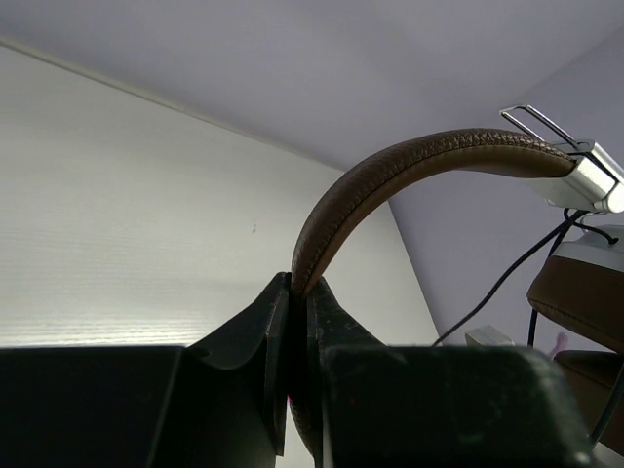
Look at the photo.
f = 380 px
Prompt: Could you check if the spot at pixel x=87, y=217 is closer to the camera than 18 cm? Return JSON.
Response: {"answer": false}

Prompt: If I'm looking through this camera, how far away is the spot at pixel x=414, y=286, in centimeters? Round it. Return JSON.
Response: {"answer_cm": 85}

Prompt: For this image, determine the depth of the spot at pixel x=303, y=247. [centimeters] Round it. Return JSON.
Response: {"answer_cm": 12}

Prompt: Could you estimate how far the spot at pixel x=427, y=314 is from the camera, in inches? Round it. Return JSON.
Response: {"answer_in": 33}

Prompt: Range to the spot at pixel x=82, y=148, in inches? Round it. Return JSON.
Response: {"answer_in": 17}

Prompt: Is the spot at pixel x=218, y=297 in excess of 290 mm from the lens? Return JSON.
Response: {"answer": true}

